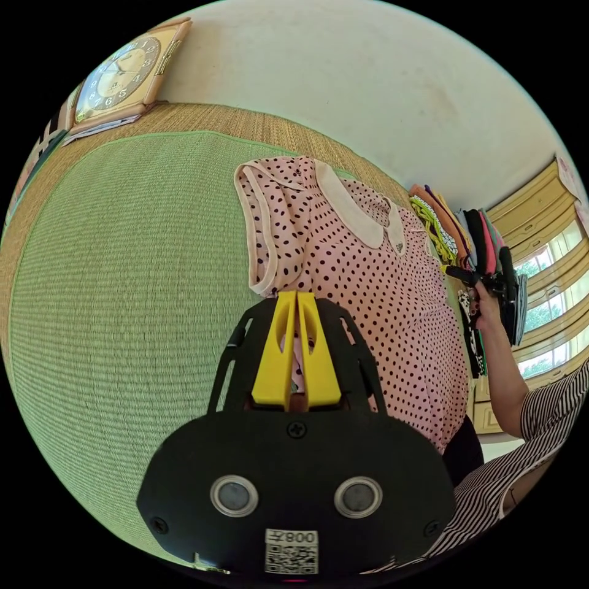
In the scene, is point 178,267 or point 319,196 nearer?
point 178,267

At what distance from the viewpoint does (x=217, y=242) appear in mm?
183

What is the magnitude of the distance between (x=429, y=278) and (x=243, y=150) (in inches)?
22.25

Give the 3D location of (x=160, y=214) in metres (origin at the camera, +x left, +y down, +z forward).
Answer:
(0.167, -0.106, 0.156)

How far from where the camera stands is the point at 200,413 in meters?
0.13

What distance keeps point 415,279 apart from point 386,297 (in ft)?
0.60

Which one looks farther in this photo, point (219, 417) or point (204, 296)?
point (204, 296)

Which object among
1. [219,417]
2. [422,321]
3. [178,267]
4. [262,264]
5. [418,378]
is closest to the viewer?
[219,417]

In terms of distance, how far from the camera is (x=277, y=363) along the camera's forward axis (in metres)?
0.07

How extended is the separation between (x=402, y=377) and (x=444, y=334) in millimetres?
280

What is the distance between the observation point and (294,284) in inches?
7.93

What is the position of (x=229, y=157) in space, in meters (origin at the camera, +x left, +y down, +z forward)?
(0.119, -0.252, 0.229)

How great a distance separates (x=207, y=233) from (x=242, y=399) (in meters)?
0.19

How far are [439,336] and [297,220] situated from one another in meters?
0.45

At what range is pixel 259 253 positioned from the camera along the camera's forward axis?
0.20 metres

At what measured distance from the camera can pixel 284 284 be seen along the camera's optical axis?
19.3 cm

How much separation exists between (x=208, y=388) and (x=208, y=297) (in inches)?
3.51

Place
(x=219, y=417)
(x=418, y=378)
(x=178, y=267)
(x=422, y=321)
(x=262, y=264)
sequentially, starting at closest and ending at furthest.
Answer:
(x=219, y=417)
(x=178, y=267)
(x=262, y=264)
(x=418, y=378)
(x=422, y=321)

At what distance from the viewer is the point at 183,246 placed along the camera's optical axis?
162 millimetres

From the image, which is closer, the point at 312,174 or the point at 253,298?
the point at 253,298

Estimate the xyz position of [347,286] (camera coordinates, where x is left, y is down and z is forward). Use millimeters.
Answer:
(-73, -22, 241)

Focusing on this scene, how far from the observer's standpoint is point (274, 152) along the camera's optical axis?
0.29 meters

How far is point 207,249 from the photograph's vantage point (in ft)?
0.57
